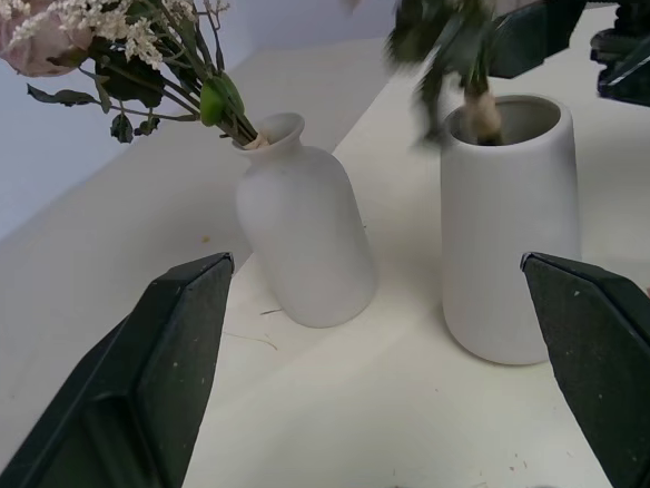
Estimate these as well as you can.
Judging from the image, how far is the wide vase @ 504,235 from the bottle vase @ 303,235? Answer in centimeters. Approx. 11.6 cm.
How far from the camera would you say the wide vase @ 504,235 is? Answer in centimeters. Approx. 20.0 cm.
Is pixel 470,339 more remote from the camera than pixel 442,171? (yes/no) Yes.
Estimate how far from the lens the bottle vase @ 303,235 is. Answer in centimeters. Approx. 26.5 cm.
Give the 3D distance separating pixel 488,228 and pixel 551,233. Answer in centimeters. Approx. 3.0 cm.
